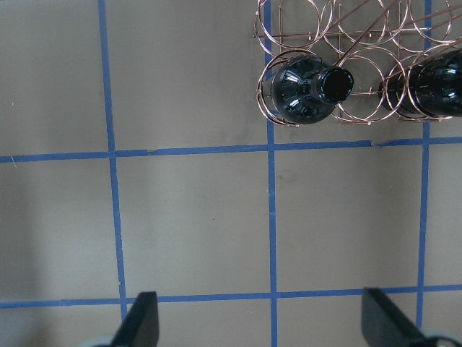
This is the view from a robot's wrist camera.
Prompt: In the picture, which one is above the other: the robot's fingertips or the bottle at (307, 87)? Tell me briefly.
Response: The bottle at (307, 87) appears above the robot's fingertips in the picture.

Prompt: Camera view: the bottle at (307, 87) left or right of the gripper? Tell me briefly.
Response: Measured against the claw, the bottle at (307, 87) lies right.

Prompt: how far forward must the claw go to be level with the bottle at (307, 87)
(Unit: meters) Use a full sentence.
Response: In the pointing direction, the distance still to close between the jaws and the bottle at (307, 87) is 0.166 m.

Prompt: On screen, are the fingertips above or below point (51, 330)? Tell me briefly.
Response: In the frame, the fingertips are above point (51, 330).

